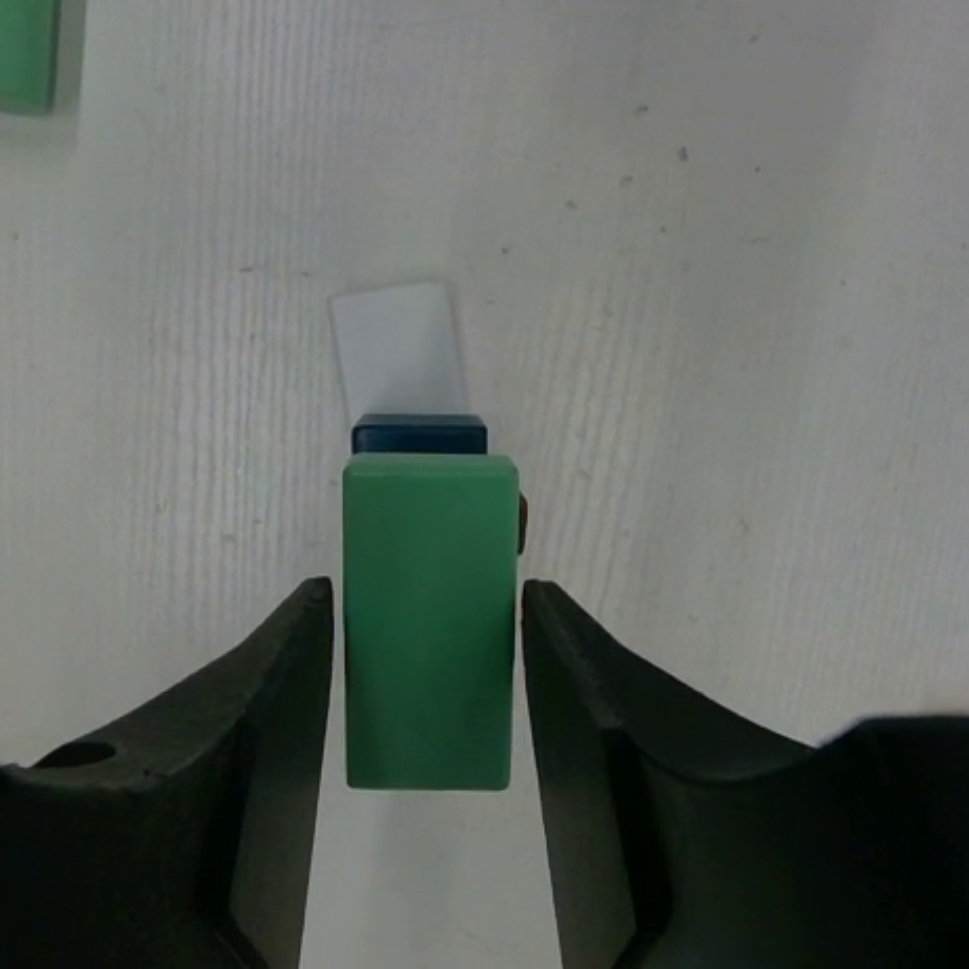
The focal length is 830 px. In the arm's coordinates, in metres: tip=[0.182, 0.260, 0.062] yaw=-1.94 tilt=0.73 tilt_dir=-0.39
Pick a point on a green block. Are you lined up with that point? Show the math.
Green block: at (429, 518)
Going straight down, the gripper lands at: (435, 577)
Gap right in the picture ≈ -0.001 m
Gap up in the picture ≈ 0.013 m
Picture right, in the arm's axes = (cos(yaw), sin(yaw)) = (cos(-1.94), sin(-1.94)) = (-0.361, -0.933)
Picture up, in the arm's axes = (-sin(yaw), cos(yaw)) = (0.933, -0.361)
Move = gap right × picture right + gap up × picture up = -0.001 × (-0.361, -0.933) + 0.013 × (0.933, -0.361) = (0.012, -0.004) m
Target = tip + move = (0.182, 0.260) + (0.012, -0.004) = (0.194, 0.256) m
Distance to move = √(0.012² + (-0.004)²) = 0.013 m
Lined up (within 0.02 m)? 0.013 < 0.02, so yes
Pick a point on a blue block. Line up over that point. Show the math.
Blue block: at (377, 434)
Going straight down, the gripper lands at: (435, 577)
Gap right in the picture ≈ -0.013 m
Gap up in the picture ≈ 0.022 m
Picture right, in the arm's axes = (cos(yaw), sin(yaw)) = (cos(-1.94), sin(-1.94)) = (-0.361, -0.933)
Picture up, in the arm's axes = (-sin(yaw), cos(yaw)) = (0.933, -0.361)
Move = gap right × picture right + gap up × picture up = -0.013 × (-0.361, -0.933) + 0.022 × (0.933, -0.361) = (0.025, 0.004) m
Target = tip + move = (0.182, 0.260) + (0.025, 0.004) = (0.207, 0.264) m
Distance to move = √(0.025² + 0.004²) = 0.025 m
Lined up before moving (within 0.02 m)? 0.025 ≥ 0.02, so no
